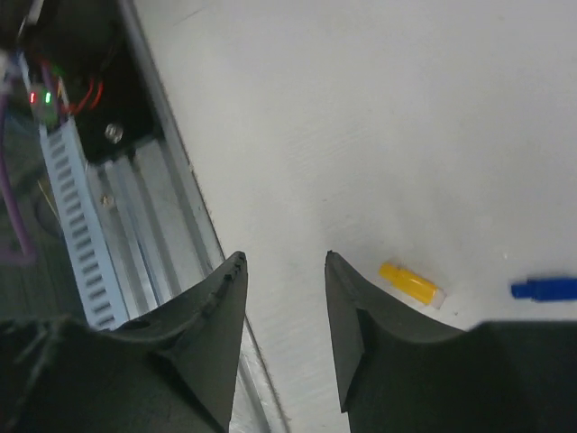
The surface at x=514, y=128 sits 22 cm from the camera.
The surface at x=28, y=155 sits 32 cm from the camera.
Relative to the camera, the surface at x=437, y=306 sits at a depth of 22 cm.
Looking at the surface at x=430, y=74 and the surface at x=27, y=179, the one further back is the surface at x=27, y=179.
